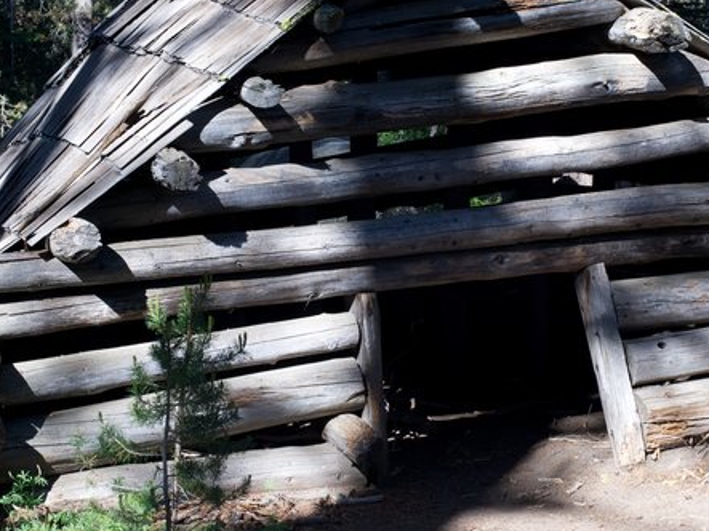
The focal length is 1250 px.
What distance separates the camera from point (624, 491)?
7.60m

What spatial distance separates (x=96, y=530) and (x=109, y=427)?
2.61 ft

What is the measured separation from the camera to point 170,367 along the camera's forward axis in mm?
5753

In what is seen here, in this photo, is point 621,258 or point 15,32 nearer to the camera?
point 621,258

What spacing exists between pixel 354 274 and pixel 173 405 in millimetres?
2121

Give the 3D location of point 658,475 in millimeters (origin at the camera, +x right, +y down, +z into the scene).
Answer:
(1897, 1315, 7741)

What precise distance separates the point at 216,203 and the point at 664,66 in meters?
2.96

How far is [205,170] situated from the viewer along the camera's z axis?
7.62 m

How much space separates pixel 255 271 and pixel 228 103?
1040 mm

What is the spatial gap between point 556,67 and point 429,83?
81 cm

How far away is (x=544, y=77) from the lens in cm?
774

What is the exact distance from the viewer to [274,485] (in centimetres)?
763

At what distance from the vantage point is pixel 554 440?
8.66 metres

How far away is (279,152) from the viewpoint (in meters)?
11.0

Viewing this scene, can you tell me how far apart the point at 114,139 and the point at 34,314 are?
1.07 m

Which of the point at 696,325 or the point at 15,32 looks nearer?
the point at 696,325

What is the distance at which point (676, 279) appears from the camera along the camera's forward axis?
817cm

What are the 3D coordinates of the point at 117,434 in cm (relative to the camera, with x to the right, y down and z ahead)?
(-128, 91, 695)

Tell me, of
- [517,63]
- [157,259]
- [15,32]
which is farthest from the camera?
[15,32]

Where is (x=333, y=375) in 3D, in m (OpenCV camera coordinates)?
(-0.12, 0.67, 7.75)

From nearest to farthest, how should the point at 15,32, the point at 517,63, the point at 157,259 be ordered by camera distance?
the point at 157,259 < the point at 517,63 < the point at 15,32

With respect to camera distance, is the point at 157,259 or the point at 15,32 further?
the point at 15,32

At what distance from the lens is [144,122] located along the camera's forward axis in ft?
23.5
